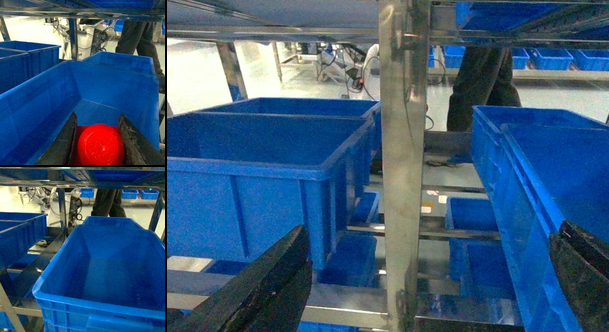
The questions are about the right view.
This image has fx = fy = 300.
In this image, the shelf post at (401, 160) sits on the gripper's left.
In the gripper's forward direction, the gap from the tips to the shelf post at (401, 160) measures 0.162 metres.
